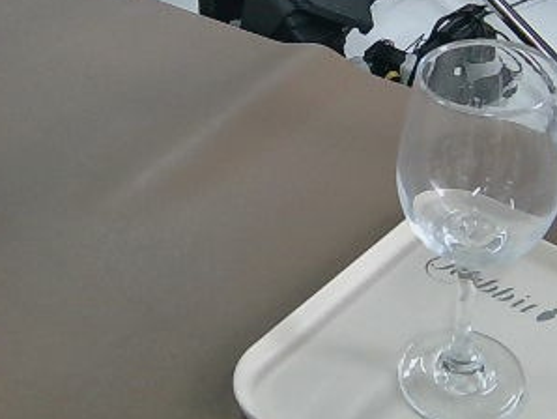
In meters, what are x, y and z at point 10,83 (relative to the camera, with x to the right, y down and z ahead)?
(-0.245, -0.115, 0.783)

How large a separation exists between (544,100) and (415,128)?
5.5 cm

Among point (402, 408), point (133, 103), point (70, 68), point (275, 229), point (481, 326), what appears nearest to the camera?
point (402, 408)

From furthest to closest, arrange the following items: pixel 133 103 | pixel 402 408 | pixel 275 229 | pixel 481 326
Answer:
pixel 133 103, pixel 275 229, pixel 481 326, pixel 402 408

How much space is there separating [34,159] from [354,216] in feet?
0.86

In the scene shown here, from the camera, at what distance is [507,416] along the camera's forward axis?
0.47 meters

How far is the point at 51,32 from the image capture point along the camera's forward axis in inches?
33.71

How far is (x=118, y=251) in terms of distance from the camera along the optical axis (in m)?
0.59

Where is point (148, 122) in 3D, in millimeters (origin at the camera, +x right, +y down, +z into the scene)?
(-108, -73, 718)

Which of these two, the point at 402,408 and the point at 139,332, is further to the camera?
the point at 139,332

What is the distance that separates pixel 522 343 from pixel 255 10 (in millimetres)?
477

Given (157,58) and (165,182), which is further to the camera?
(157,58)

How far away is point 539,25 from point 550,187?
0.71 metres

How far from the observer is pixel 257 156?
2.197 feet

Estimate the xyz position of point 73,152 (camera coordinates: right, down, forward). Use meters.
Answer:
(-0.164, -0.046, 0.690)

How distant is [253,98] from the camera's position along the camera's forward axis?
2.416 ft

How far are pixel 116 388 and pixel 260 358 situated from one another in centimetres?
8.4

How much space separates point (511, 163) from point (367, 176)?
0.920 ft

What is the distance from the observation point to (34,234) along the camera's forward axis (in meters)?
0.61

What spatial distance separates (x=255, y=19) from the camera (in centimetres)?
86.2

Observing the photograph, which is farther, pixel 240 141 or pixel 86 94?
pixel 86 94

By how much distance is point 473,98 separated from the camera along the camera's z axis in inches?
15.35

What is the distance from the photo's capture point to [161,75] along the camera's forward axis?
0.78m
